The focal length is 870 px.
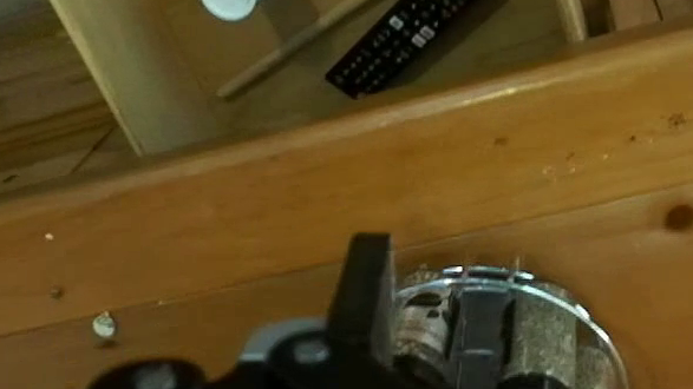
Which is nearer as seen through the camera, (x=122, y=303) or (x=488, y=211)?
(x=488, y=211)

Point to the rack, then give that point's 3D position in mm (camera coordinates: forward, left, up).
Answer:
[509,274], at (489, -93, -46)

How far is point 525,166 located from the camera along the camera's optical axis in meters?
0.469

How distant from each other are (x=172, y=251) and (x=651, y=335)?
0.977 feet

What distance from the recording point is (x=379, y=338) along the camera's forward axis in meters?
0.132

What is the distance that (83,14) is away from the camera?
0.631 m

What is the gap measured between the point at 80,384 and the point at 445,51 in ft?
1.211

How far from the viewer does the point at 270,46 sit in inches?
29.17

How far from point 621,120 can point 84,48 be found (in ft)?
1.248

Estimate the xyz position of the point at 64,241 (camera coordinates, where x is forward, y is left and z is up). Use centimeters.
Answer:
(56.0, 16.9, -2.8)

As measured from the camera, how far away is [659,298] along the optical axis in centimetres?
50.2

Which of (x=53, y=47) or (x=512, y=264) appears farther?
(x=53, y=47)

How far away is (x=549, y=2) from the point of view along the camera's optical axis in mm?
664

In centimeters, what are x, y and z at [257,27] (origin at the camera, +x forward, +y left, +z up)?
(73.4, 7.2, 14.0)

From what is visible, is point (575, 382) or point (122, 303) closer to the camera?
point (575, 382)

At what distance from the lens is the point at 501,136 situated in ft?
1.518

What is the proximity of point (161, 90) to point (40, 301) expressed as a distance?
0.629 feet

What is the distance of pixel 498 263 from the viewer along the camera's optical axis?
1.666 ft
